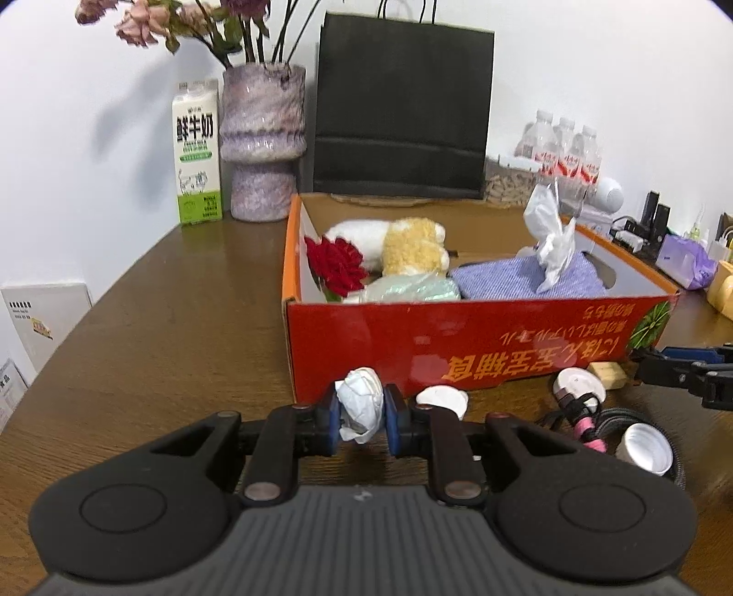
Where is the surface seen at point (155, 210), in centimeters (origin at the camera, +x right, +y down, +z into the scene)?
(-41.3, -19.0, 57.2)

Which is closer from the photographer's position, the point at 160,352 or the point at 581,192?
the point at 160,352

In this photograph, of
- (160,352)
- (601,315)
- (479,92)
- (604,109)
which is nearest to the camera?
(601,315)

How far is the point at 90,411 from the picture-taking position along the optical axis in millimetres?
168

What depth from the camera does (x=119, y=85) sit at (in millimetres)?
429

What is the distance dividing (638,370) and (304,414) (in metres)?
0.230

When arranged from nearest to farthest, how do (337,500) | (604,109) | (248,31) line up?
(337,500) → (248,31) → (604,109)

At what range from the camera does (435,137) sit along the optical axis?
452mm

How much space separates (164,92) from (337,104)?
13.75 inches

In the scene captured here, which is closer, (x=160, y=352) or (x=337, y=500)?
(x=337, y=500)

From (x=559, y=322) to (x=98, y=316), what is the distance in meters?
0.388

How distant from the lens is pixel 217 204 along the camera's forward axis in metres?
0.496

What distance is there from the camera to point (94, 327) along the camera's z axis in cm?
24.6

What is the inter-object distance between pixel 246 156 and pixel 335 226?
191 millimetres

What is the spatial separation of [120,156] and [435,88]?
59.2cm

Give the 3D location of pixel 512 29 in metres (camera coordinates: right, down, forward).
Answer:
(0.281, -0.522, 0.438)

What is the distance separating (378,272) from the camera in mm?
341

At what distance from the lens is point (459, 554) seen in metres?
0.042

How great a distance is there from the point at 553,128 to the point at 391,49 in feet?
1.206

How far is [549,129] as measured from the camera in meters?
0.512

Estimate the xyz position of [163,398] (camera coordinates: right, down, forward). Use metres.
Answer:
(-0.131, 0.060, 0.192)

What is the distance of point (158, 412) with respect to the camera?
18.0cm

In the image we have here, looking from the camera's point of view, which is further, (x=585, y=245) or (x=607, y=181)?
(x=607, y=181)
